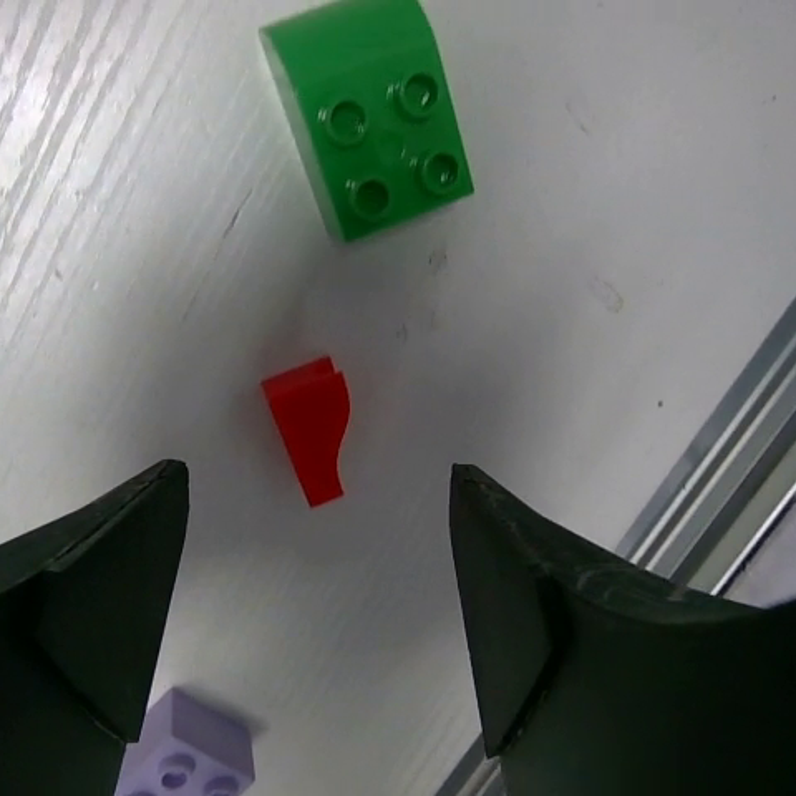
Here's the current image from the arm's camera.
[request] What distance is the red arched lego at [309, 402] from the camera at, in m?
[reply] Approx. 0.156 meters.
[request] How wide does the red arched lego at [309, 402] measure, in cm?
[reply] Approx. 1.6 centimeters.
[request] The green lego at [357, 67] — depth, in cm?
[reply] Approx. 13.1 centimeters.
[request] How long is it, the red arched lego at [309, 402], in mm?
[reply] Approx. 29 millimeters.
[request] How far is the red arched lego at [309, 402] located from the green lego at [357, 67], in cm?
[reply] Approx. 7.3 centimeters.
